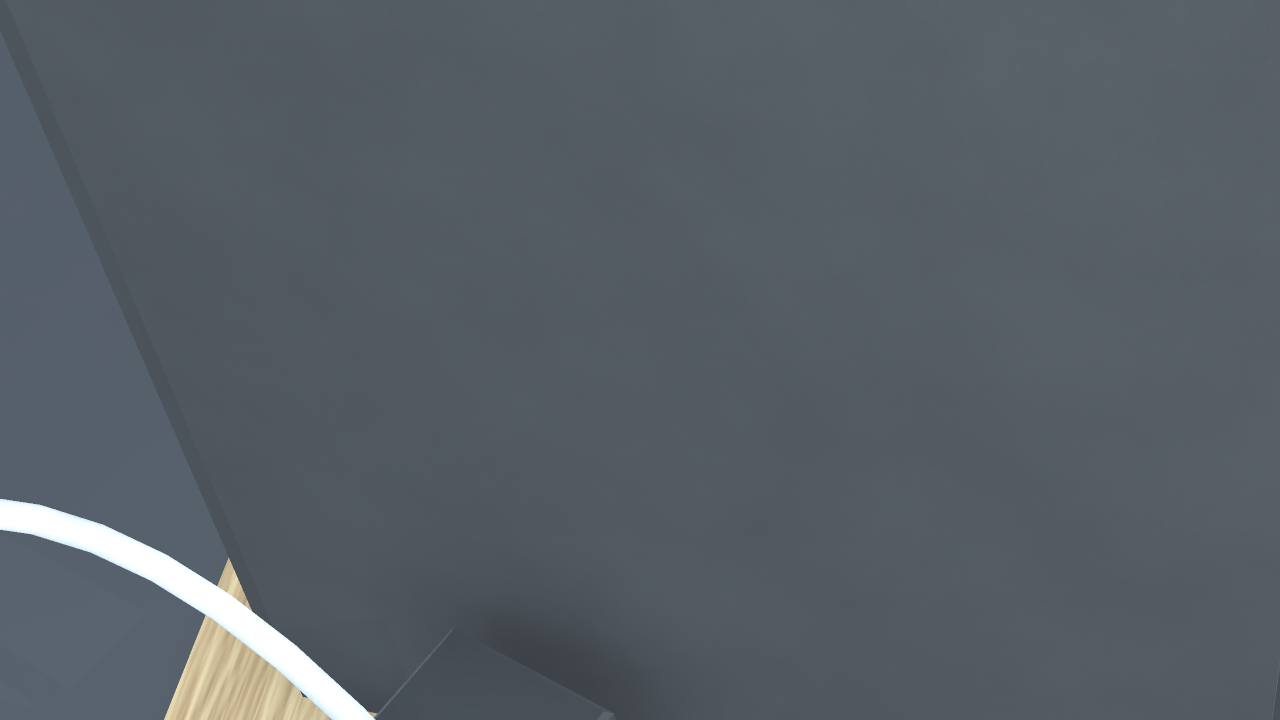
In camera coordinates, the spot at x=1086, y=586 has a depth of 55.4cm.
A straight line from the spot at x=476, y=387 to the spot at x=207, y=608 would be 11.0cm long.
When the spot at x=40, y=437 and the spot at x=476, y=387 are compared by distance to the camera, the closer is the spot at x=476, y=387.
Between the spot at x=704, y=441 and the spot at x=397, y=63, the distance is 13.2cm.
The spot at x=207, y=608 is at a depth of 61.9cm.
The distance between the lens and the spot at x=704, y=441 is 56.2cm.
Of the spot at x=397, y=63 and the spot at x=490, y=556, the one in front from the camera's view is the spot at x=397, y=63.
